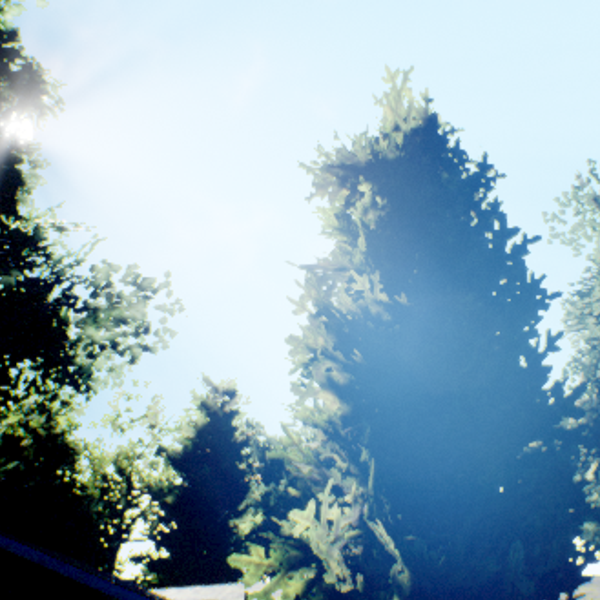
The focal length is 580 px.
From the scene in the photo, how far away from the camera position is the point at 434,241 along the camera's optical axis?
8.71 meters

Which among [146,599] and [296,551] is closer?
[296,551]

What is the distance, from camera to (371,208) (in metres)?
10.3

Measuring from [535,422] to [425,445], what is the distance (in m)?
1.49

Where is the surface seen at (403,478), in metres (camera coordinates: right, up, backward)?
(1.60, -2.68, -8.65)

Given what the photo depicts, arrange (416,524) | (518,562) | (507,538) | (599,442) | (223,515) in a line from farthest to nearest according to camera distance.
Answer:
(223,515) > (599,442) > (416,524) > (507,538) > (518,562)

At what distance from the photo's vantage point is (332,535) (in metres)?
6.64

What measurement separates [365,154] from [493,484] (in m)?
6.45

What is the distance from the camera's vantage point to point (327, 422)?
28.1 ft

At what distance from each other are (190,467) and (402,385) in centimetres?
3848

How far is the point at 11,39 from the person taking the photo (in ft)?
65.0

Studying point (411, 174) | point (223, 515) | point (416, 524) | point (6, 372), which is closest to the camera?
point (416, 524)

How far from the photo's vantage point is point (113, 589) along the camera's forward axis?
11321mm

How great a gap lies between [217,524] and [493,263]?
36311 mm

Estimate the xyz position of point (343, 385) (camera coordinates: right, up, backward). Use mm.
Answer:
(654, -1199, -8166)

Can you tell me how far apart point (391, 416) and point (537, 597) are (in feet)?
9.69

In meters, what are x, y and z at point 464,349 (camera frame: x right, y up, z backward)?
(2.45, -0.72, -8.40)

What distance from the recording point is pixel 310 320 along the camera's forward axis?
351 inches

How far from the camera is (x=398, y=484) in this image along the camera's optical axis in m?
7.76

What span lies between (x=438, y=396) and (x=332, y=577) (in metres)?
2.67

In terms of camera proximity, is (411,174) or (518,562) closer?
(518,562)

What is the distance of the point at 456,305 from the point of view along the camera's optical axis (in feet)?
27.1

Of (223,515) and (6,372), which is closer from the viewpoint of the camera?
(6,372)
